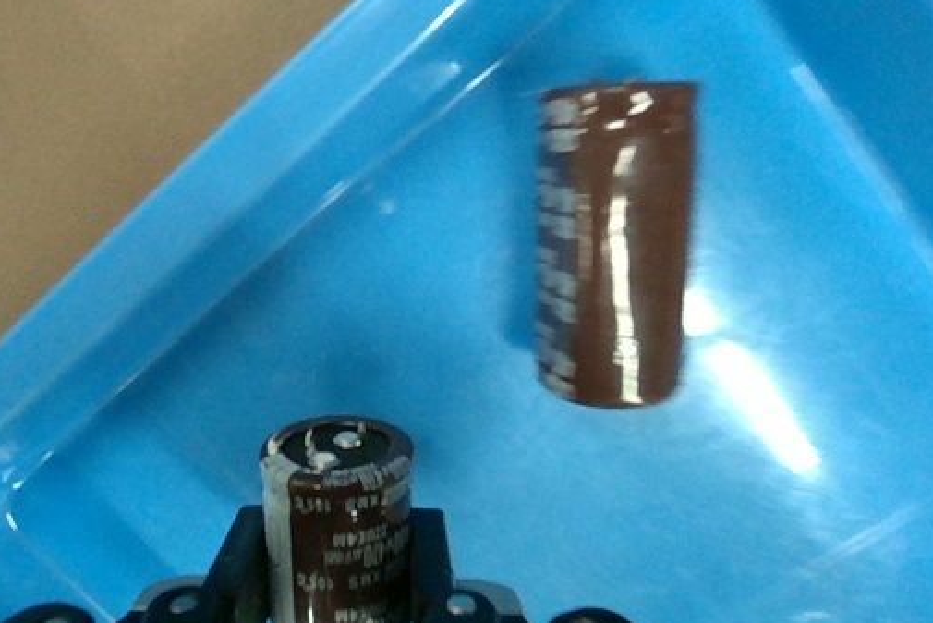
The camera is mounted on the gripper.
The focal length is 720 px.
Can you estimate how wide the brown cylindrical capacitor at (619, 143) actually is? 2.7 cm.
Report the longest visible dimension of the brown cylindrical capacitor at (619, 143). 5.9 cm.
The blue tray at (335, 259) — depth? 16.3 cm.
